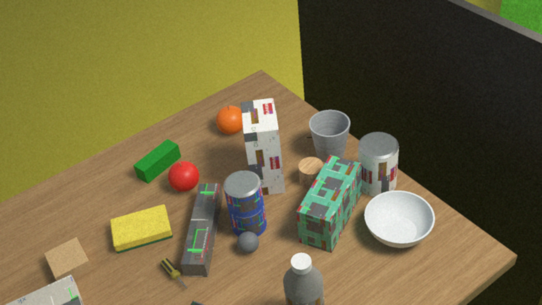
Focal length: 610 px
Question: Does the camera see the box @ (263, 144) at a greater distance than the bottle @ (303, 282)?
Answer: Yes

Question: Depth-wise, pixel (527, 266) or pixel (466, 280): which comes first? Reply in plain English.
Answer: Pixel (466, 280) sits closer.

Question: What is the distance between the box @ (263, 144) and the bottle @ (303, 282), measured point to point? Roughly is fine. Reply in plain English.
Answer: Just about 31 cm.

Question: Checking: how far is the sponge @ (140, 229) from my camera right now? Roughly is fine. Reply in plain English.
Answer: Maybe 114 cm.

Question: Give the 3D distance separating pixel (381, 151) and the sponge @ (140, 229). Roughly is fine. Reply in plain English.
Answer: Looks like 47 cm.

